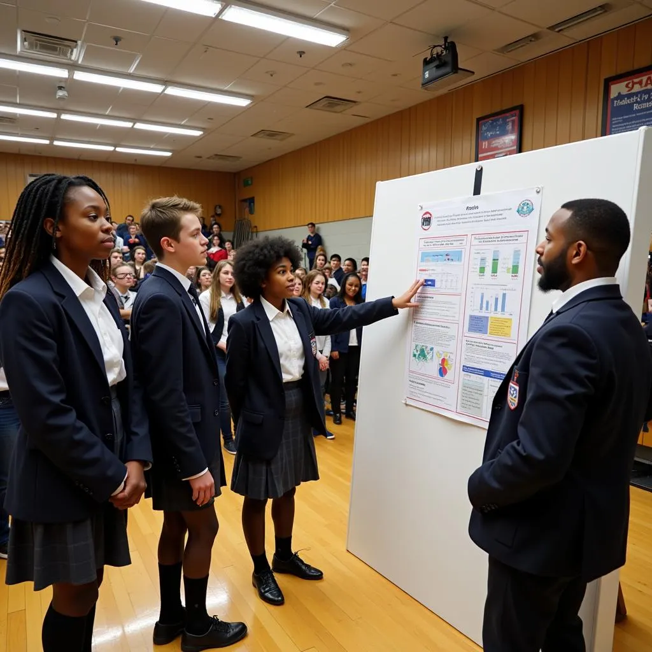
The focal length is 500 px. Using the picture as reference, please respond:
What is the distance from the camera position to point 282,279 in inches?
88.1

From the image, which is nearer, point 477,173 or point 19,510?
point 19,510

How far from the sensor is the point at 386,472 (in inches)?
96.4

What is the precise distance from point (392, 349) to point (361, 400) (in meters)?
0.36

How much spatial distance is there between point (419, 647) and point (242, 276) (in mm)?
1726

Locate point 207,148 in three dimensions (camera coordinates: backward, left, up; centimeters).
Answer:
(-1110, 265, 397)

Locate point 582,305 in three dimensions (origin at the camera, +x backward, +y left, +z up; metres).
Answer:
(-1.25, -0.65, 0.05)

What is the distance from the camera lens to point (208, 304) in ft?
14.1

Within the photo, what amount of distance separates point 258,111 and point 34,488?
8.27m

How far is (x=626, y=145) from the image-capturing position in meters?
1.57

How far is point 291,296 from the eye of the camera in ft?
7.69

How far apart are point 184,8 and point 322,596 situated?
542 centimetres

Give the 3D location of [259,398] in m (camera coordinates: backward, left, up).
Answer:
(-2.20, 0.29, -0.32)

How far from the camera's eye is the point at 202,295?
4469 mm

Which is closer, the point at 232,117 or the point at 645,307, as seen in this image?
the point at 645,307

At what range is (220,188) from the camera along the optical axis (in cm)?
1395

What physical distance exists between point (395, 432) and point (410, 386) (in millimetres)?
260

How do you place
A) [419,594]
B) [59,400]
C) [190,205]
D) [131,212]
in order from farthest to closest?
1. [131,212]
2. [419,594]
3. [190,205]
4. [59,400]

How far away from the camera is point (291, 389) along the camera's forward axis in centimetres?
228

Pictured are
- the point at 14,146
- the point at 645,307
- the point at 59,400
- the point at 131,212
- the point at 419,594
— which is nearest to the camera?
the point at 59,400

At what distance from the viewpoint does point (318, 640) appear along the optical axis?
2.05m

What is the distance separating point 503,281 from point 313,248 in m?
8.82

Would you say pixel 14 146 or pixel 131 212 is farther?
pixel 131 212
